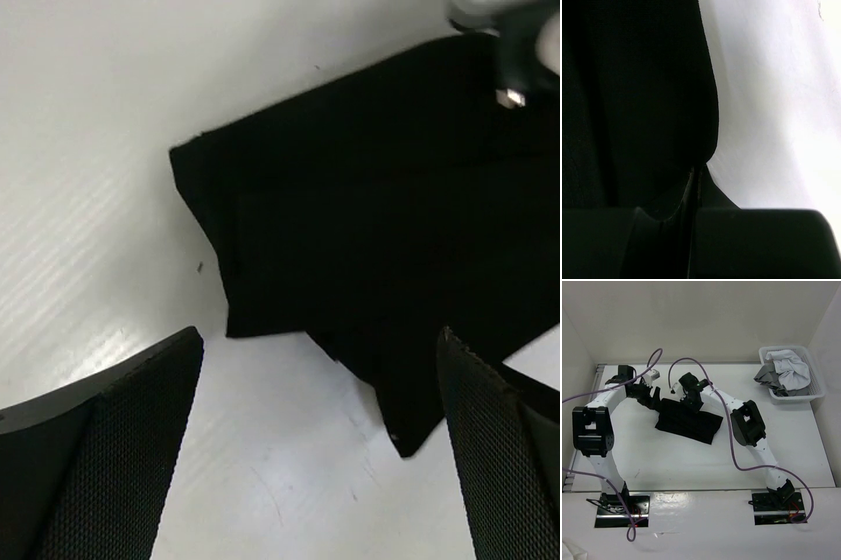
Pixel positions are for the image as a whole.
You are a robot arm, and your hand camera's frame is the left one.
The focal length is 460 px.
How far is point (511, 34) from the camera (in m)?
0.091
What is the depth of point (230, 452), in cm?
22.2
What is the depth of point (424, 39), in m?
0.228
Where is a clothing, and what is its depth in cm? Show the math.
Location: (429, 211)
Edges: (344, 77), (538, 335)
Size in the image = √((538 − 344)² + (335 − 77)²) = 323 px
Real size ≈ 17.2 cm
Distance from the camera = focal length × real size / size in the image = 460 × 17.2 / 323 = 24.5 cm
